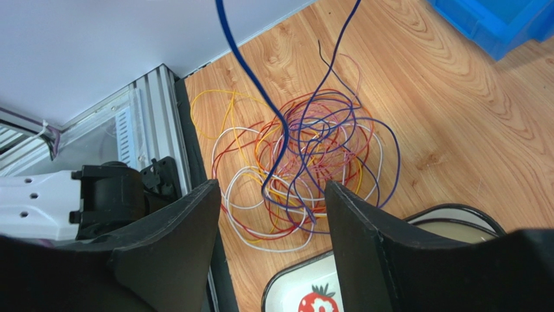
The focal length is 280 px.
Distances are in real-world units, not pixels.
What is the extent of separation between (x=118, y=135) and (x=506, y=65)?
2.018 ft

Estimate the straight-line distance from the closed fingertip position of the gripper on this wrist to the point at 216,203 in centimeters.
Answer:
3.1

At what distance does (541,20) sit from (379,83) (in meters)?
0.164

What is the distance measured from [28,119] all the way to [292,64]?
539 millimetres

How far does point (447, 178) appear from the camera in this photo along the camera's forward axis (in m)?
0.314

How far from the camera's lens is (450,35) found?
36.7 centimetres

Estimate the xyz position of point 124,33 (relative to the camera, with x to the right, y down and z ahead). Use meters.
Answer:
(-0.259, -0.209, 0.483)

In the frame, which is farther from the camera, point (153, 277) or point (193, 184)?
point (193, 184)

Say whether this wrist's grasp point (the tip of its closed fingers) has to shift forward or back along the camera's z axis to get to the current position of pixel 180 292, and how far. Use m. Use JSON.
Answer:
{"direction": "back", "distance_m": 0.064}

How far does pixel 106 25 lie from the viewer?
460 mm

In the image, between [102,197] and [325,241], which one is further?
[325,241]

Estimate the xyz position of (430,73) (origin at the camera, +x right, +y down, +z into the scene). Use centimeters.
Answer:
(20.3, -10.4, 36.0)

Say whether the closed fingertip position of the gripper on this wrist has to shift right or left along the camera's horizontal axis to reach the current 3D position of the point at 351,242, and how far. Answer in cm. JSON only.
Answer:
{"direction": "right", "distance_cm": 2.7}

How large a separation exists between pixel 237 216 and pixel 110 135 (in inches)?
13.15

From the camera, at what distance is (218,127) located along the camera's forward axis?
457 mm

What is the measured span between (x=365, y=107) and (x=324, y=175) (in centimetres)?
10.8

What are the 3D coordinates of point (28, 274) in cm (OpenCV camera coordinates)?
(-3.3, 1.6, 3.8)

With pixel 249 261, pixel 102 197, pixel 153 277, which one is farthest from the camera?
pixel 249 261

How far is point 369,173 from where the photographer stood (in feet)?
1.138

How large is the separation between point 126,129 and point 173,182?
0.180 meters

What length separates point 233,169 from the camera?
1.379ft

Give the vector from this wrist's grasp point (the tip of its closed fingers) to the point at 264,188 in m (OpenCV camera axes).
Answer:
(-0.012, 0.030, 0.237)

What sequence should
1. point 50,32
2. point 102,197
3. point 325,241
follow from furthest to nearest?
point 50,32
point 325,241
point 102,197

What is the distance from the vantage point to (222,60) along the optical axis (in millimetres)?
505

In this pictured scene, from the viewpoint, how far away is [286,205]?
36.8 cm

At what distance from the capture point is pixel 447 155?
32.1 cm

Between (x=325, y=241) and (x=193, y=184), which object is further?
(x=193, y=184)
